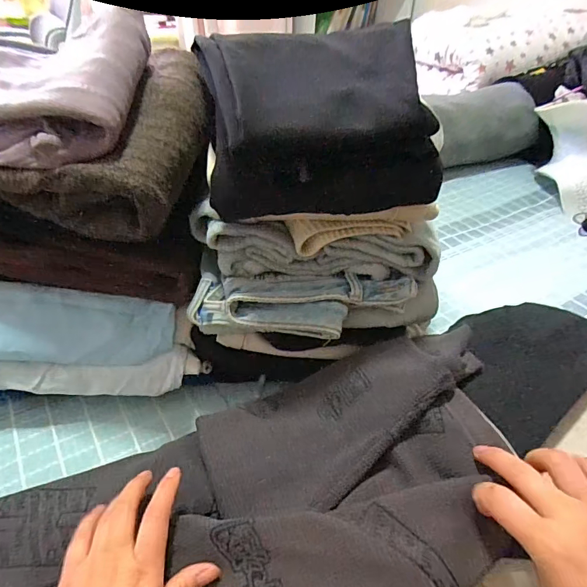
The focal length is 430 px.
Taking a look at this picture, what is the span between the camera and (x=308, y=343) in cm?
49.7

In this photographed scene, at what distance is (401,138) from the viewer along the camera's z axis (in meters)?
0.38

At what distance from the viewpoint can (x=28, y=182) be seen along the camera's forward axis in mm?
373

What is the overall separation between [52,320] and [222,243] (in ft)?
0.66

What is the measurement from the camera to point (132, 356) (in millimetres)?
475

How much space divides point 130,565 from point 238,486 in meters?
0.11

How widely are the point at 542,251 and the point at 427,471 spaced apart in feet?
2.15

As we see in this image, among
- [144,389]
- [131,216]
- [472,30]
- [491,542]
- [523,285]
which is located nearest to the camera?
[491,542]

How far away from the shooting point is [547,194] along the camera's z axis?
1021mm

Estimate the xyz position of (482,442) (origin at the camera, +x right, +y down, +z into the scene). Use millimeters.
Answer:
(160, 126, 361)

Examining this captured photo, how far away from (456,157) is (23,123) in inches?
39.31

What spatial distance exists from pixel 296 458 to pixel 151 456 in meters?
0.15

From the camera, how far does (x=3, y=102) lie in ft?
1.21

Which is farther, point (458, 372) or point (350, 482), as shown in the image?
point (458, 372)

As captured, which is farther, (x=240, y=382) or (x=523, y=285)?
(x=523, y=285)

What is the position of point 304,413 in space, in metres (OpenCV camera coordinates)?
(0.011, 0.124, 0.441)

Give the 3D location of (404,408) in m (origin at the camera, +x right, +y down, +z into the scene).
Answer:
(0.100, 0.103, 0.384)

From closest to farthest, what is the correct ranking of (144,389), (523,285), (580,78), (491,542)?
(491,542) → (144,389) → (523,285) → (580,78)

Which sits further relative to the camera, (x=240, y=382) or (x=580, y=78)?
(x=580, y=78)

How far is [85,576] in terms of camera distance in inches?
12.16

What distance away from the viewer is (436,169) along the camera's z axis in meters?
0.40

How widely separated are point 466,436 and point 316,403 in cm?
14.8

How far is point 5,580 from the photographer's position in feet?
1.11
